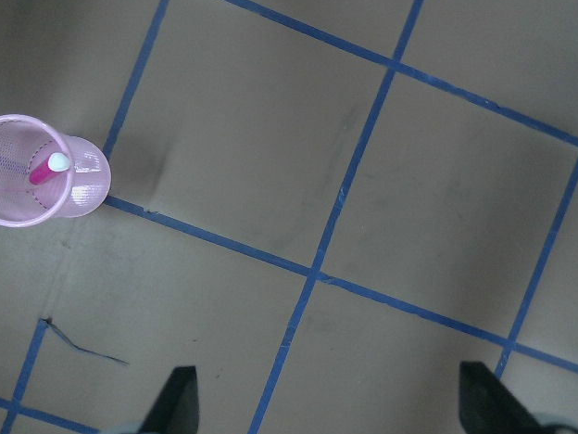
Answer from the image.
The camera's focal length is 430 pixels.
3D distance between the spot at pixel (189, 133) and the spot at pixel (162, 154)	35 mm
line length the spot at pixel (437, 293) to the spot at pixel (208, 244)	256 mm
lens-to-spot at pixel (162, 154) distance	448 mm
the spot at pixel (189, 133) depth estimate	448 mm
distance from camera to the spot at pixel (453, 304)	476 mm
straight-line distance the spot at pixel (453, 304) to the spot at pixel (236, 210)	260 mm
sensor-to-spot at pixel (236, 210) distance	456 mm
